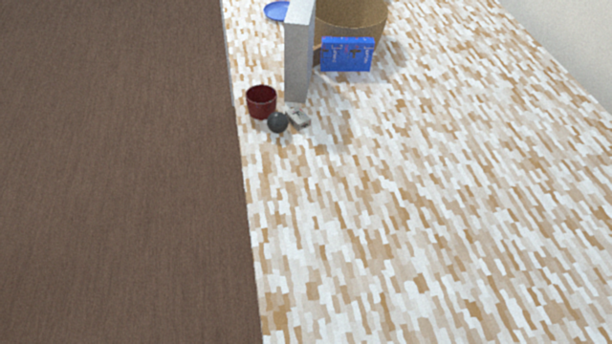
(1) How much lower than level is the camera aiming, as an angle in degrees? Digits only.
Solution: 48
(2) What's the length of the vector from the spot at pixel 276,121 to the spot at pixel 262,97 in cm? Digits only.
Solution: 14.6
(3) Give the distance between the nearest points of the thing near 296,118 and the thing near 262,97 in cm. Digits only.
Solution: 2.8
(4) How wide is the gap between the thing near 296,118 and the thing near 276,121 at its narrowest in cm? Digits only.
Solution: 1.6
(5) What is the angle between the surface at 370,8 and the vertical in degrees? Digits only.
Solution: 7
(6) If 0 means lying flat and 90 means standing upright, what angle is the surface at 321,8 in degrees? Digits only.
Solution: 82
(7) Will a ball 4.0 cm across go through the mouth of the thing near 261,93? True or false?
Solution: True
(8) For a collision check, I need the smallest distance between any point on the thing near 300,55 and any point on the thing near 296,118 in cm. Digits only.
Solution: 4.0
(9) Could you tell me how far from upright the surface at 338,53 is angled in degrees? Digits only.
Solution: 0
